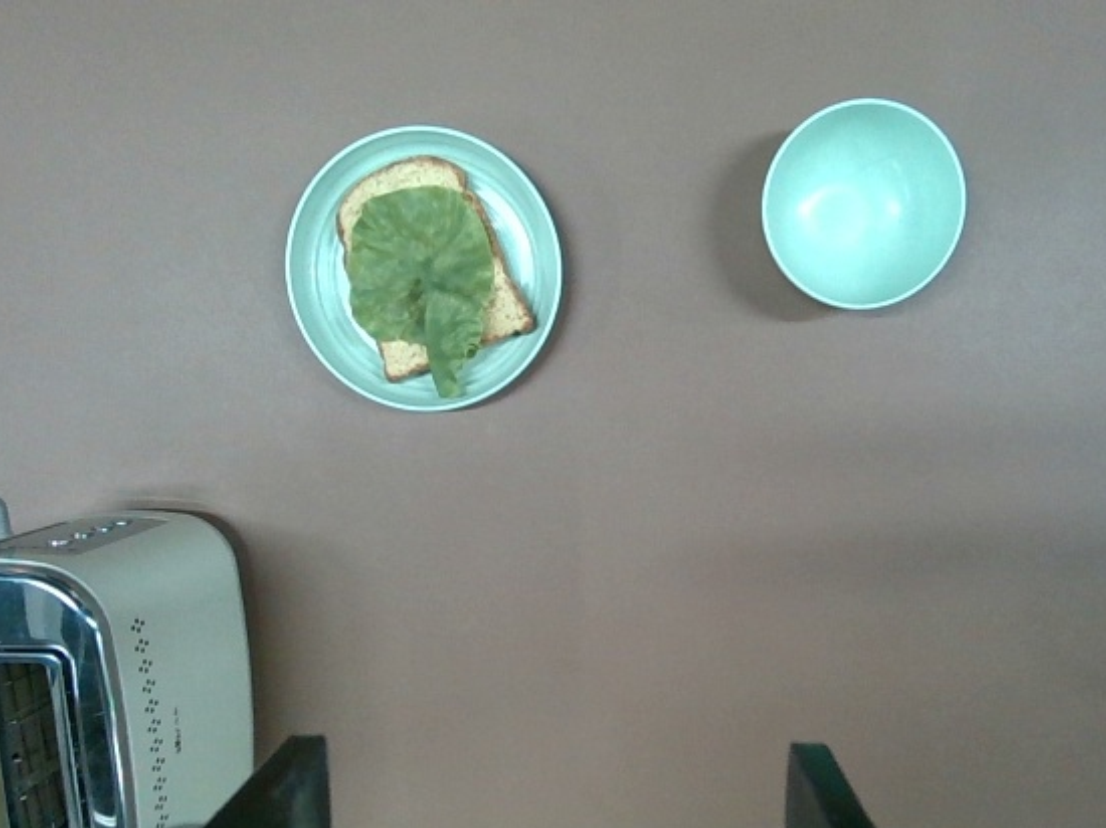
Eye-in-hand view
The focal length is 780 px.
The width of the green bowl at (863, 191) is 13.2 centimeters.
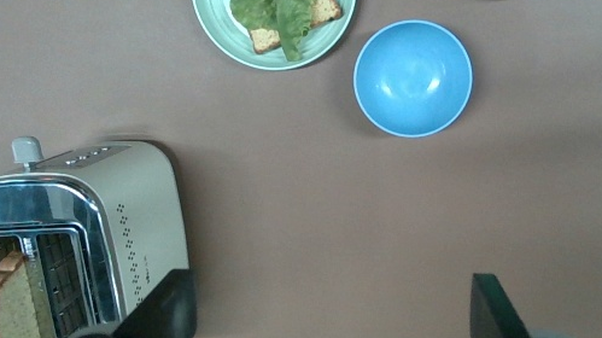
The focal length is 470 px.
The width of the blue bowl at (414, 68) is 13.6 centimeters.
